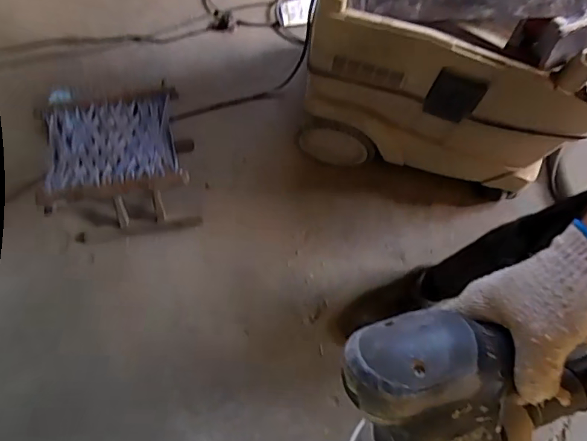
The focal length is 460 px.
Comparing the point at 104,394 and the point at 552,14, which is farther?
the point at 104,394

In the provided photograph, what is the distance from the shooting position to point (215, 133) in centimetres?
123.2

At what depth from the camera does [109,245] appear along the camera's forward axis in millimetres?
1159

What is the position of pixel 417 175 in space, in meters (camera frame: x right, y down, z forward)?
(0.317, -0.115, 1.181)

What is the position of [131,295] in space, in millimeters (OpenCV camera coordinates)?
(-365, 168, 1043)

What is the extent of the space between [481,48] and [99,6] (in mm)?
1360

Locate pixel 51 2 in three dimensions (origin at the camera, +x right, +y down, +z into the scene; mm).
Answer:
(-808, -726, 1547)

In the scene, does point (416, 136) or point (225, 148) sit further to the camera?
point (225, 148)

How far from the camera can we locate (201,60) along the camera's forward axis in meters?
1.344

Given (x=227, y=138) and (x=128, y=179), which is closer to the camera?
(x=128, y=179)

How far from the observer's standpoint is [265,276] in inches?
44.12

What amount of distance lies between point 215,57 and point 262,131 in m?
0.296

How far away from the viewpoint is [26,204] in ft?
4.263

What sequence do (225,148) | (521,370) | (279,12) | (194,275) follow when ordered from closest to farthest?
(521,370), (194,275), (225,148), (279,12)

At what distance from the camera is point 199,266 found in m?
1.105

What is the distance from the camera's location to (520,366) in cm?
30.6

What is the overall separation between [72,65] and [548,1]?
4.095ft

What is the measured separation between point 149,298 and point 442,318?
0.863 metres

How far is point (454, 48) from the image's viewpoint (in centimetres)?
73.0

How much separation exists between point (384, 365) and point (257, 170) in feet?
3.148

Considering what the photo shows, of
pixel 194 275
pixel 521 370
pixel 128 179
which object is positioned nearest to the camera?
pixel 521 370

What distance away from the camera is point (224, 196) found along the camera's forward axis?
117.6 cm

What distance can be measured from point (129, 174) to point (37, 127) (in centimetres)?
61.2
